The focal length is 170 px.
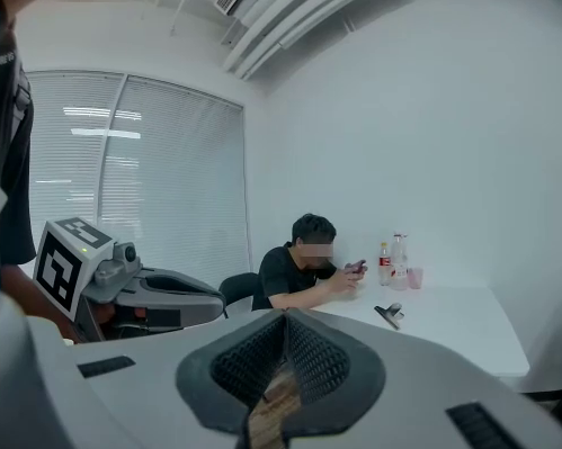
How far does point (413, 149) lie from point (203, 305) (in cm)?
114.7

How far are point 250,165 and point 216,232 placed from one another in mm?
719

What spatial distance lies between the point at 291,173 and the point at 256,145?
0.54 metres

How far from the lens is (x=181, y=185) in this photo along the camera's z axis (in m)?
1.23

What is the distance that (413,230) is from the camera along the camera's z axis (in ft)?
2.58

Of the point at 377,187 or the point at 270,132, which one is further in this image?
the point at 270,132

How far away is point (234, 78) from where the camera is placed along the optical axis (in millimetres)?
1561

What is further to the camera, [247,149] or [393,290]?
[247,149]

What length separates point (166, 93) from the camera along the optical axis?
3.719 ft

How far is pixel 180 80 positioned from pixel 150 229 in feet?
4.65

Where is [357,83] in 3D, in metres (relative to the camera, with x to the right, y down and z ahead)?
(0.559, -1.046, 0.978)

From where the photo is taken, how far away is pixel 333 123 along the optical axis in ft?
3.76

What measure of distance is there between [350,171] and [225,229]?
1.08 meters

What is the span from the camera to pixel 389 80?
0.81 metres

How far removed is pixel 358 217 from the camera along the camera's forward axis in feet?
3.38

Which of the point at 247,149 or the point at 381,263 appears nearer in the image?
the point at 381,263

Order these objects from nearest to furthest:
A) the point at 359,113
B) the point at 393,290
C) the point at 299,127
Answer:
the point at 393,290 < the point at 359,113 < the point at 299,127

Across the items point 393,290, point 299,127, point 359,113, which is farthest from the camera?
point 299,127

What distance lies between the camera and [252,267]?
1.53 meters

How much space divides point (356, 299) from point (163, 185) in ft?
4.89

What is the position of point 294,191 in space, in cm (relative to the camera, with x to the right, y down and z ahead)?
(11.5, -28.0, 143.6)

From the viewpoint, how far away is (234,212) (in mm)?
1488

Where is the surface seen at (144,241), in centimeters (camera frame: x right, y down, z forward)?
(-98.4, 12.1, 104.4)
